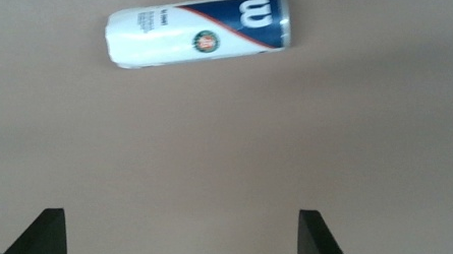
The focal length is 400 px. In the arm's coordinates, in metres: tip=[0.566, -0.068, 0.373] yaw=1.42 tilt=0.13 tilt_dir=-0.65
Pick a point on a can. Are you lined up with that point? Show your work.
Can: pixel (242, 24)
Spot straight below the gripper: (216, 72)
Gap right in the image ≈ 0.033 m
Gap up in the image ≈ 0.067 m
Image right, in the arm's axes = (cos(yaw), sin(yaw)) = (cos(1.42), sin(1.42)) = (0.150, 0.989)
Image up, in the arm's axes = (-sin(yaw), cos(yaw)) = (-0.989, 0.150)
Move = gap right × image right + gap up × image up = 0.033 × (0.150, 0.989) + 0.067 × (-0.989, 0.150) = (-0.061, 0.043) m
Target = tip + move = (0.566, -0.068) + (-0.061, 0.043) = (0.505, -0.025) m
Distance to move = √((-0.061)² + 0.043²) = 0.075 m
Lined up (within 0.02 m)? 0.075 ≥ 0.02, so no
